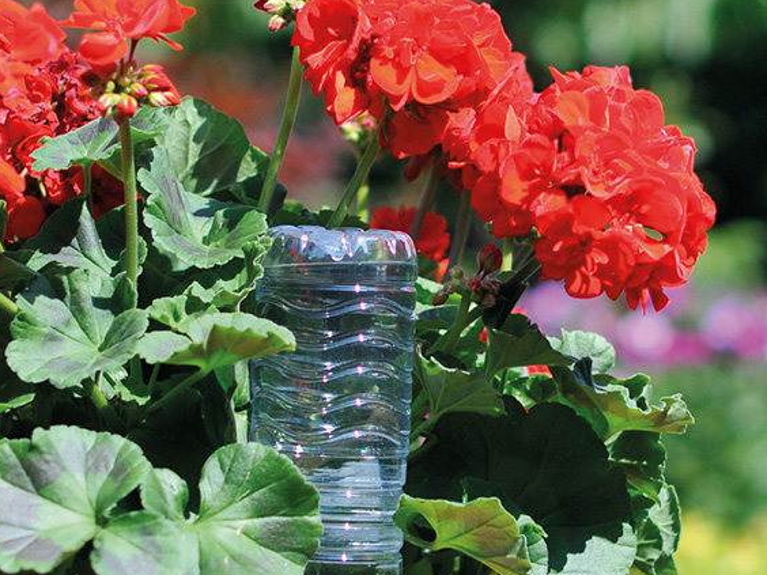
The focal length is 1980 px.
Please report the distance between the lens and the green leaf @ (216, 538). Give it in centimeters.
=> 74 centimeters from the camera.
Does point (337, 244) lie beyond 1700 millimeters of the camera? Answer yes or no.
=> No.
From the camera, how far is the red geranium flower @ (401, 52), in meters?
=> Its depth is about 0.81 meters.
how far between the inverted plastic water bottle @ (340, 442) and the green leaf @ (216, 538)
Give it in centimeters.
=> About 13 centimeters.
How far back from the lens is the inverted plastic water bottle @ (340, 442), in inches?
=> 34 inches or so.
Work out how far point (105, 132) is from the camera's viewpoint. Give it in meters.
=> Its depth is about 0.85 meters.
